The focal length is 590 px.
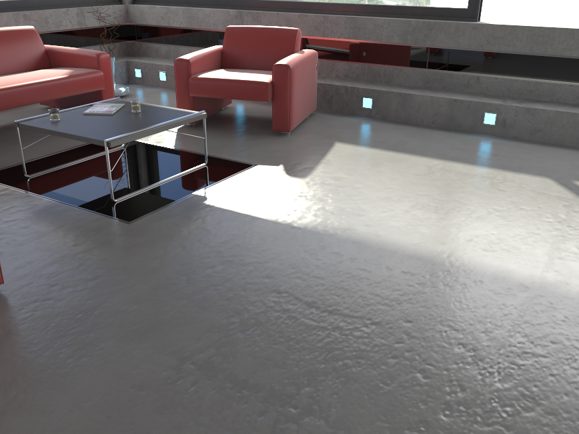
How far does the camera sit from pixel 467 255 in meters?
3.32

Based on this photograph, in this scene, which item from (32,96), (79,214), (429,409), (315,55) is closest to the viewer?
(429,409)

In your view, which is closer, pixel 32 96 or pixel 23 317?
pixel 23 317

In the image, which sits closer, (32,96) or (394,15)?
(32,96)

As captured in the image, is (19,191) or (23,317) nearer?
(23,317)

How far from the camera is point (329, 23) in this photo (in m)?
6.61

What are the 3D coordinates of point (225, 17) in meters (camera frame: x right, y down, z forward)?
(-0.79, -2.45, 7.30)

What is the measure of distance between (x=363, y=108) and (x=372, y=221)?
9.27 feet

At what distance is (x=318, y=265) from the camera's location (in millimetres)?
3189

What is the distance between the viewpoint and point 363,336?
8.45ft

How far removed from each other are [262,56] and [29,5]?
3013 millimetres

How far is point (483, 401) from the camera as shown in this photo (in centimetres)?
220

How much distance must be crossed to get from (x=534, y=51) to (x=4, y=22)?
5620 mm

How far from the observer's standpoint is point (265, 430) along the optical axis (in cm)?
204

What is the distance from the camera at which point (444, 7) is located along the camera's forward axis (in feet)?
19.9

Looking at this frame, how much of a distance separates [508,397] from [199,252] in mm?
1781

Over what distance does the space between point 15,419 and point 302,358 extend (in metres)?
1.09

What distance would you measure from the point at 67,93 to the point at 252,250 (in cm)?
317

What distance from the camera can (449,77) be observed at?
20.1ft

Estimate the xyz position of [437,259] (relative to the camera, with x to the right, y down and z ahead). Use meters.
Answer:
(0.82, 0.24, 3.27)

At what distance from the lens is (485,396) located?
2.22 meters

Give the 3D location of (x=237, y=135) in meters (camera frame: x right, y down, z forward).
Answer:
(-0.49, -0.77, 5.59)

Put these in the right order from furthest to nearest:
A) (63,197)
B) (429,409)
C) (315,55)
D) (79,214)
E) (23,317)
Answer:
(315,55)
(63,197)
(79,214)
(23,317)
(429,409)
